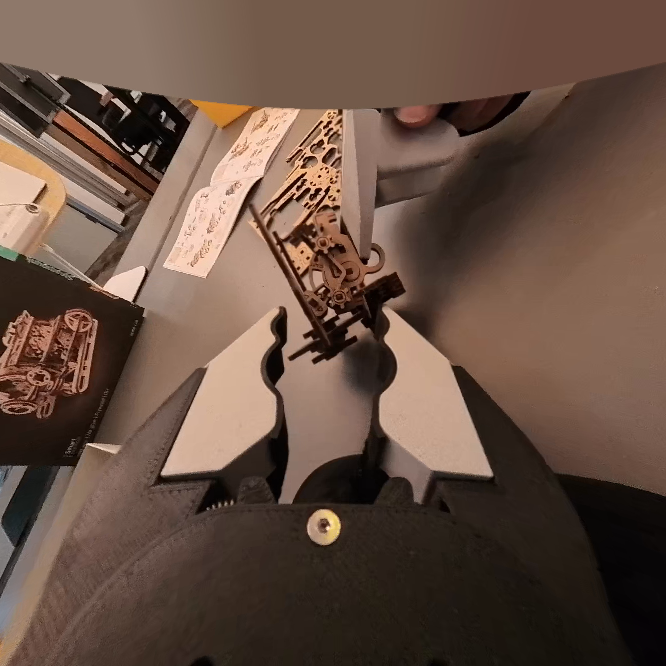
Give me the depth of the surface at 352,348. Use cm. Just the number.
18.6
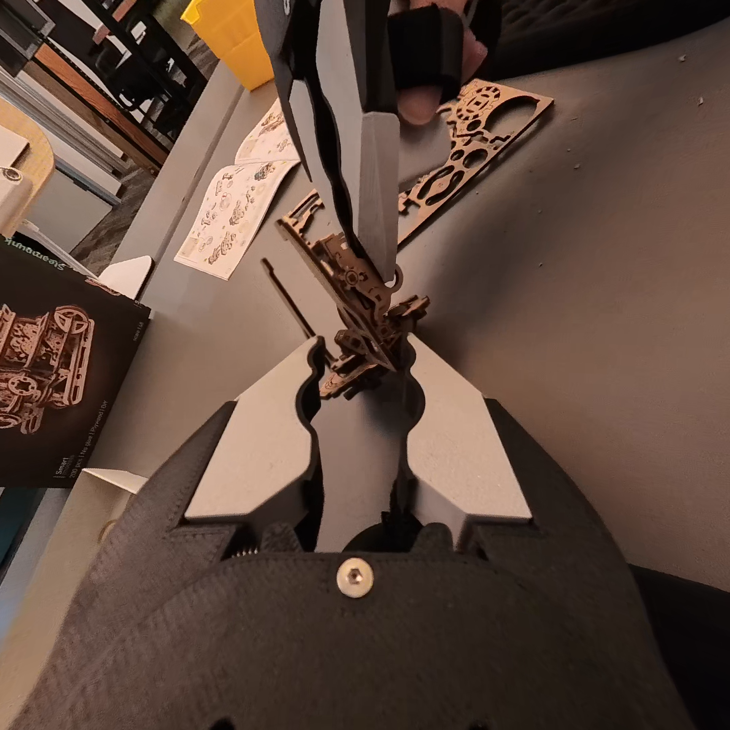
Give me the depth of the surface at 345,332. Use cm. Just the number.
14.4
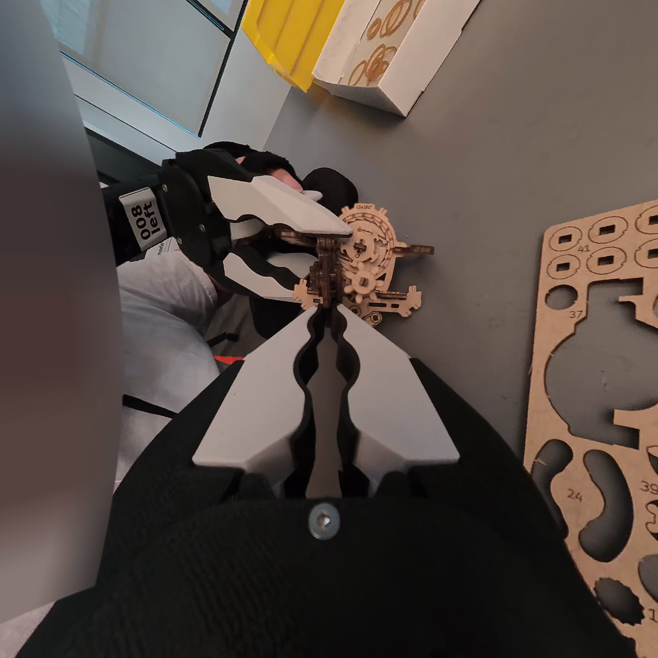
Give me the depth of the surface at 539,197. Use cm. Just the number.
12.5
